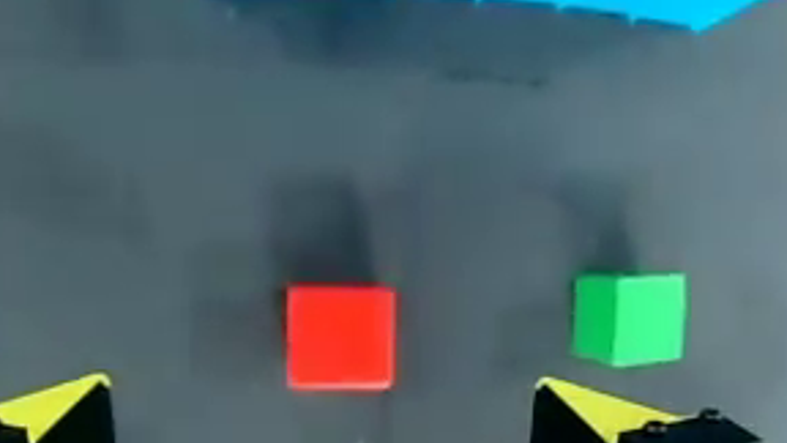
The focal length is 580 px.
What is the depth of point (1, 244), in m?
0.181
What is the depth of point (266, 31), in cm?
19.8
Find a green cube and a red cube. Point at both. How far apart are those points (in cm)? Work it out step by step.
Green cube: pixel (629, 318), depth ≈ 16.6 cm
Red cube: pixel (337, 324), depth ≈ 16.0 cm
Gap across the image ≈ 9.6 cm
Depth gap = 16.6 - 16.0 = 0.6 cm
Distance = sqrt(gap across the image^2 + depth gap^2) = sqrt(9.6^2 + 0.6^2) = 9.6 cm
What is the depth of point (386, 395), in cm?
18.6
